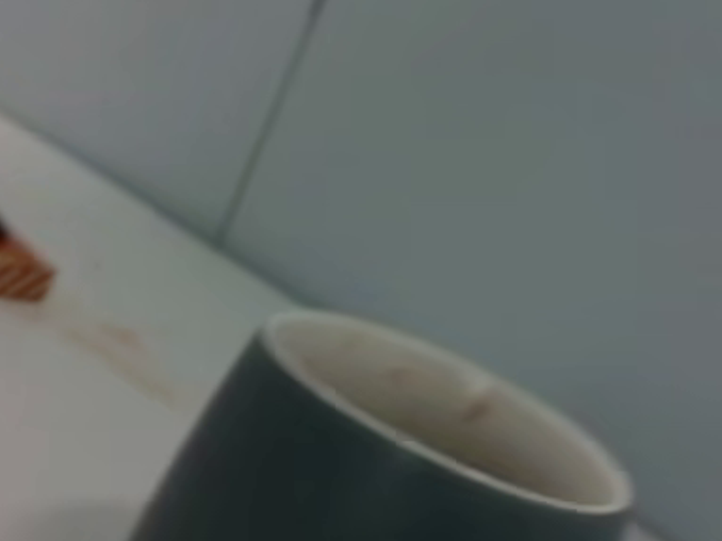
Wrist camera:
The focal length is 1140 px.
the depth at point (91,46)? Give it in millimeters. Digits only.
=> 763
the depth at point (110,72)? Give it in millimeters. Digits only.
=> 752
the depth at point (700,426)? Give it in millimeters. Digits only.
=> 535
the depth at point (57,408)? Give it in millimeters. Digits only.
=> 374
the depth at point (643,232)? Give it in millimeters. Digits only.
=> 555
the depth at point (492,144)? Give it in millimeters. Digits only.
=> 602
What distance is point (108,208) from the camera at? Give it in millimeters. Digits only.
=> 677
